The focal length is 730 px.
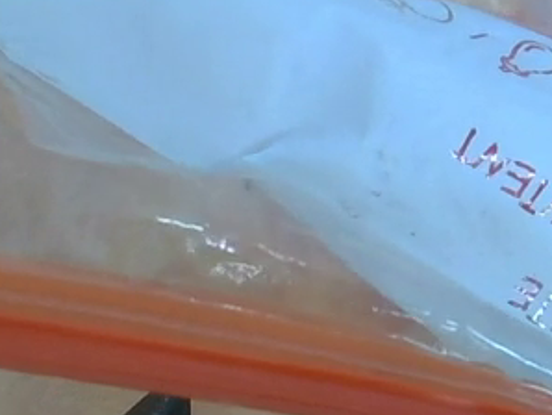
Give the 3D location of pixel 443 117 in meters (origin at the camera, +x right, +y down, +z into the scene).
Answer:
(0.021, -0.011, 0.093)

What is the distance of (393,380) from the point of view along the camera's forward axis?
78mm

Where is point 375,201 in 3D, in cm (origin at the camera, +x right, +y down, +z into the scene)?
(1.2, -0.1, 9.2)

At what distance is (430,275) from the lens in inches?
3.48

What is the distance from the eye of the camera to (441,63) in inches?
3.84

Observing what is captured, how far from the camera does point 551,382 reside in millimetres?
84

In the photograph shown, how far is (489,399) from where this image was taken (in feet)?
0.257

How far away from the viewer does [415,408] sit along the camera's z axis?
78mm

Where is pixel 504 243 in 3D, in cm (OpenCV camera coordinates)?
(2.8, 0.4, 8.8)

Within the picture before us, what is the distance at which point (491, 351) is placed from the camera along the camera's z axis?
0.278 ft

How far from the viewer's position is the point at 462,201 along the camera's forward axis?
0.295ft

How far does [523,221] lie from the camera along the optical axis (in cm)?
8.9

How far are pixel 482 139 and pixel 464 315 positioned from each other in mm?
22
